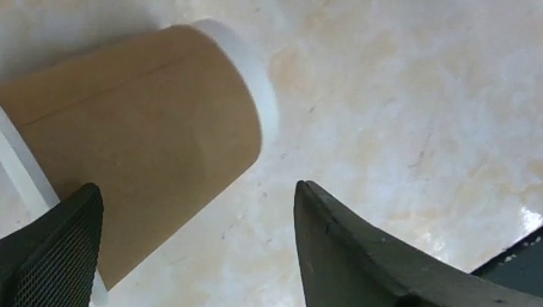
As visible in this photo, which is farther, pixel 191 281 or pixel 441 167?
pixel 441 167

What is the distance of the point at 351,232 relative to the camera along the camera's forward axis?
10.8 centimetres

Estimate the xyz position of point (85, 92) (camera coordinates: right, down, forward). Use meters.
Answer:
(-0.059, -0.019, 0.156)

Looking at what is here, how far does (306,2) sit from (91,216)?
0.582 ft

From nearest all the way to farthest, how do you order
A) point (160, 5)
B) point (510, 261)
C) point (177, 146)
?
point (177, 146) < point (160, 5) < point (510, 261)

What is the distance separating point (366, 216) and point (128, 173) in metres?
0.187

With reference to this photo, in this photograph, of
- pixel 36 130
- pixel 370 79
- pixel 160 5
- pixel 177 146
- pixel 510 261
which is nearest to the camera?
pixel 36 130

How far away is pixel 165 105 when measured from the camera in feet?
0.548

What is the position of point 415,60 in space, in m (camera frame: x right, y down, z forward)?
(0.081, -0.054, 0.309)

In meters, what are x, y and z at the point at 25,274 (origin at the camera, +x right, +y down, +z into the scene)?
(-0.040, 0.020, 0.081)

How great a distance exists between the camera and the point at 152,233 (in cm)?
17.1

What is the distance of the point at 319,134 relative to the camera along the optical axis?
0.936 ft

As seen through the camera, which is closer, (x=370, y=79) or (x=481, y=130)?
(x=370, y=79)

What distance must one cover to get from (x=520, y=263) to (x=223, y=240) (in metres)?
0.231

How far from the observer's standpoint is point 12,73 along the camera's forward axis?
0.661 ft

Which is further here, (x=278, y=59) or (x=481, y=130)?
(x=481, y=130)

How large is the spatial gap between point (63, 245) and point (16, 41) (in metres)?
0.133

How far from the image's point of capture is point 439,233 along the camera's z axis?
0.345 m

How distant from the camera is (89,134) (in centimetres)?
15.0

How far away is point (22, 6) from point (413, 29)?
0.210 meters

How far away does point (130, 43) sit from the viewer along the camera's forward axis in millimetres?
183

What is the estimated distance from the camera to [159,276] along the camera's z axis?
0.833ft

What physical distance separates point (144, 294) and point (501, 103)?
25.2 centimetres
